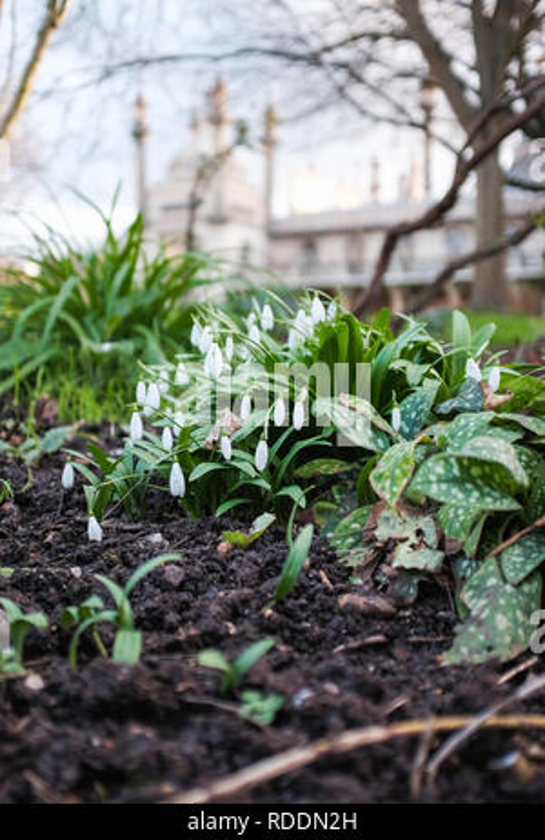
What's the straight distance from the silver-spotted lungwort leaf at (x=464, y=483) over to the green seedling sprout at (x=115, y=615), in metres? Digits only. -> 0.293
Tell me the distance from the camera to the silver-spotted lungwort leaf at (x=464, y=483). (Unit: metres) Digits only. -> 0.844
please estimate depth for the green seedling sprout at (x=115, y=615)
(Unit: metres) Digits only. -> 0.737
